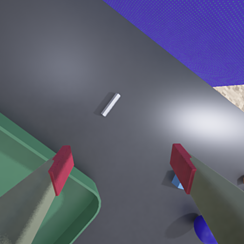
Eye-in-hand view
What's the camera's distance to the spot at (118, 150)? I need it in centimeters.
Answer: The depth is 23.7 cm.
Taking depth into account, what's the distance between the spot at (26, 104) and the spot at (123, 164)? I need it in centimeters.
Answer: Roughly 18.5 cm in a straight line.
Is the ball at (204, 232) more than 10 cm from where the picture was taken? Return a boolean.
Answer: True
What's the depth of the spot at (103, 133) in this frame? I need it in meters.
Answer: Maybe 0.220 m.
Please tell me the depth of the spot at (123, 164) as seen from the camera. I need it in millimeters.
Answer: It's about 247 mm away.
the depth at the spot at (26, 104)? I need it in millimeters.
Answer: Estimated at 171 mm.
